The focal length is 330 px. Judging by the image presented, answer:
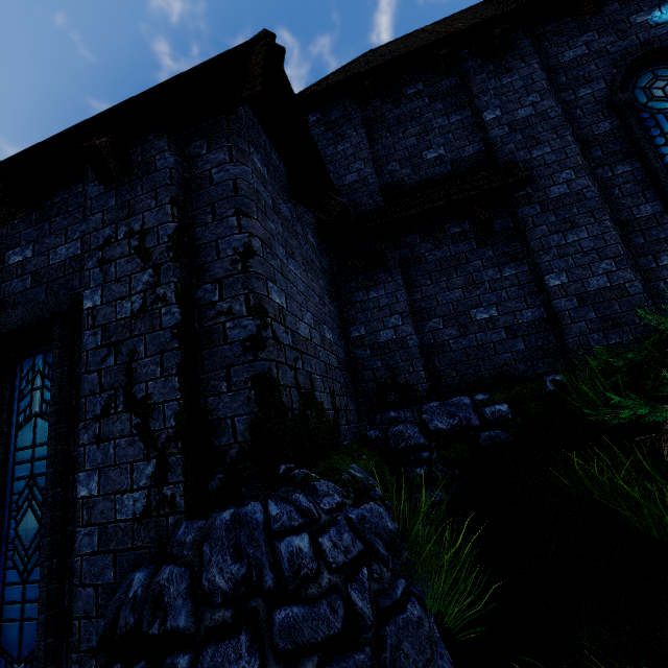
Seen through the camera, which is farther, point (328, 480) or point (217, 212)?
point (217, 212)

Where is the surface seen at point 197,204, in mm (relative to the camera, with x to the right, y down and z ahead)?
(-1231, -1175, 3020)

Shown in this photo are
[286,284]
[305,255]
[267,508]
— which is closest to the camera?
[267,508]

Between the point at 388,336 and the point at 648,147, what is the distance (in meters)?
4.56

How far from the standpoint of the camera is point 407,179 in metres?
5.85

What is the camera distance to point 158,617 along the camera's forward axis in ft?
6.15

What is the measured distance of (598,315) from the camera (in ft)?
14.4

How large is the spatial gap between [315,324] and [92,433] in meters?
2.37

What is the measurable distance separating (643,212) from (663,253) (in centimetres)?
65

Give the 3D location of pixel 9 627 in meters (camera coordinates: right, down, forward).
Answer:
(-2.67, 2.42, 2.75)

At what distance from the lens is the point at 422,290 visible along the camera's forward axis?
210 inches

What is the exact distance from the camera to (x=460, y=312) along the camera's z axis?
5.11 meters

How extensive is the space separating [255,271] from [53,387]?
2023mm

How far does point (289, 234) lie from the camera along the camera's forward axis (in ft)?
12.7

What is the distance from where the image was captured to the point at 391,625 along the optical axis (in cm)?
181

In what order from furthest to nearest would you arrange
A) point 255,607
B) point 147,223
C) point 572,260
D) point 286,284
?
point 572,260, point 286,284, point 147,223, point 255,607

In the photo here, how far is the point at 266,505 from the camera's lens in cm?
207

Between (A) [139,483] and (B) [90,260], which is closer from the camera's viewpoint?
(A) [139,483]

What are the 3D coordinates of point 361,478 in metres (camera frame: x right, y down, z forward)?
(0.23, 1.19, 2.75)

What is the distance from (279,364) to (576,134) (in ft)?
19.5

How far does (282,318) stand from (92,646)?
8.44 feet

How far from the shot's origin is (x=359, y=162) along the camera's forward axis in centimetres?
595

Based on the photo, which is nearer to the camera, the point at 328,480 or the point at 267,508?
the point at 267,508
